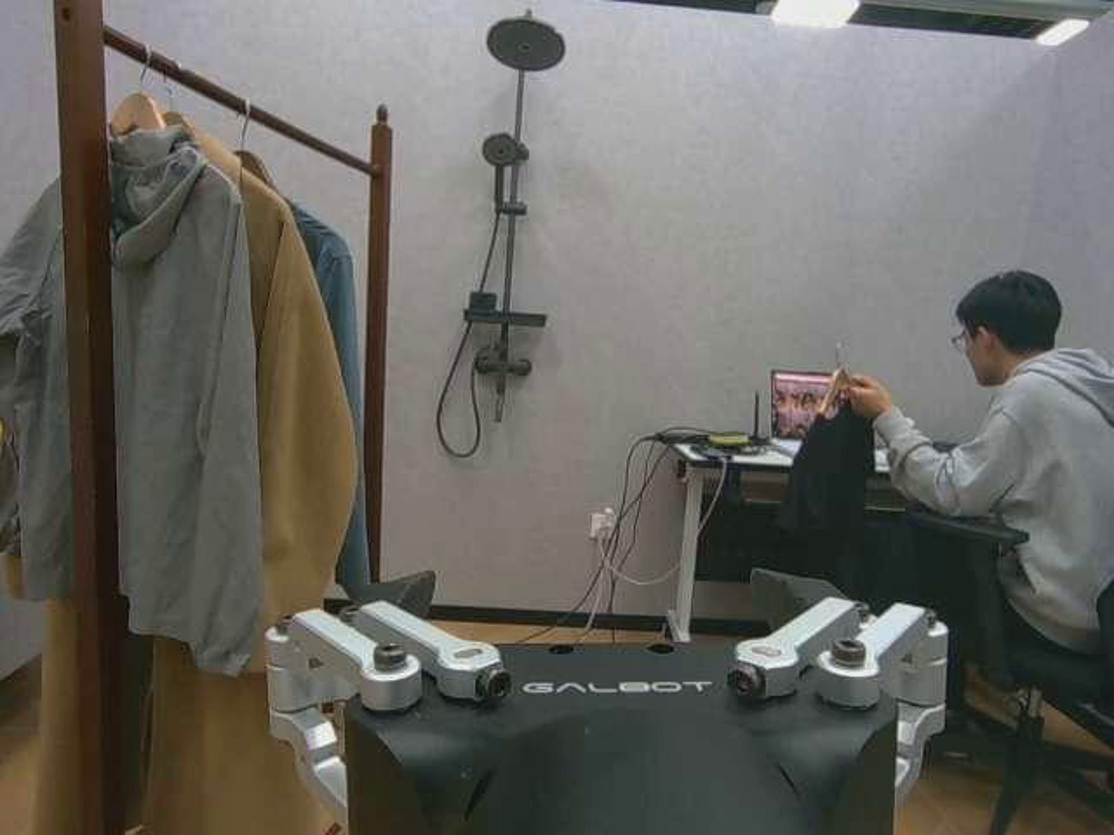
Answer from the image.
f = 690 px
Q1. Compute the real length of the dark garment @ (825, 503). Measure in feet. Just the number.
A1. 1.0

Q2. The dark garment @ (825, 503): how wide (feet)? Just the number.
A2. 0.6

